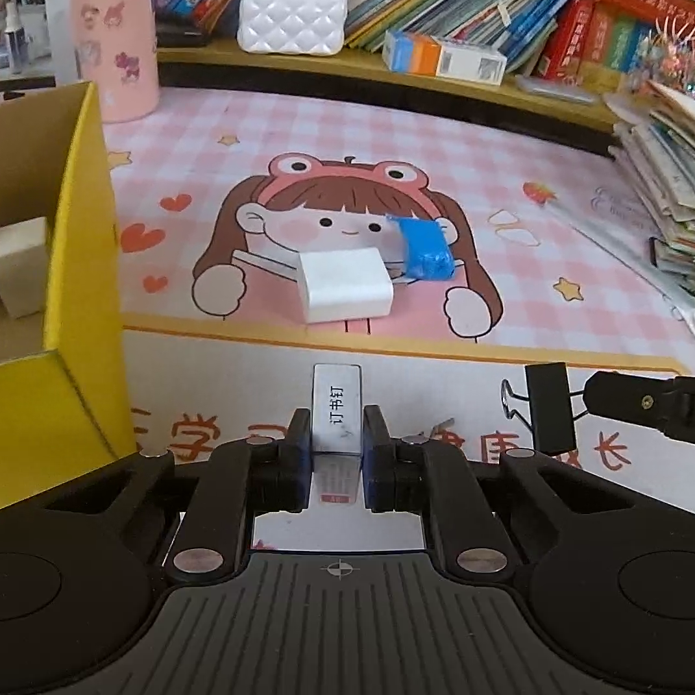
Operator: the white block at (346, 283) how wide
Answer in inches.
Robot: Around 2.1 in
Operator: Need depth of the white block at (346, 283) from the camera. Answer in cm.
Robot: Around 27.8 cm
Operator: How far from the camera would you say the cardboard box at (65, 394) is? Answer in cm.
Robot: Around 12.4 cm
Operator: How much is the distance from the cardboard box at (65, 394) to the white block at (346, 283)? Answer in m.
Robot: Around 0.179 m
